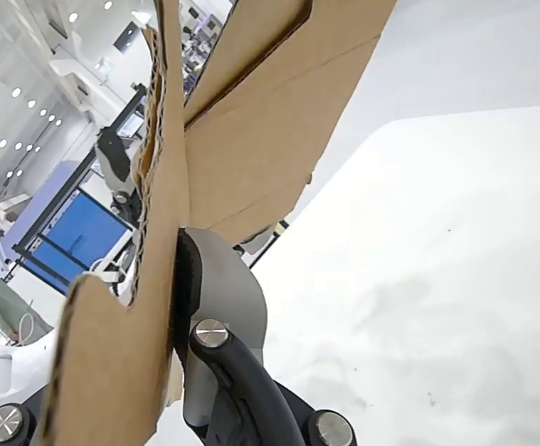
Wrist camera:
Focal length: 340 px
1. which of the grip at pixel (232, 285) and the spot at (96, 226) does the camera see from farther away
Tell me briefly.
Probably the spot at (96, 226).
2. What's the camera depth reading for the spot at (348, 300)? Tell me briefly.
About 18.7 in.
3. Along the viewing direction, how far away is the spot at (402, 331)? Answer in a sentence.
It's 15.6 in away.
4. How far away does the spot at (220, 305) sit from the point where this was shot? Tell me briefly.
About 3.7 in.
5. Which is the more faraway one, the spot at (225, 346) or the spot at (117, 382)? Answer in a sentence.
The spot at (225, 346) is more distant.
6. Camera-to-spot at (514, 142) range? Tell me briefly.
Close to 18.5 in.
7. How far are the grip at pixel (232, 285) and the spot at (220, 305) from each other? Tell me briefly.
Approximately 0.3 in.
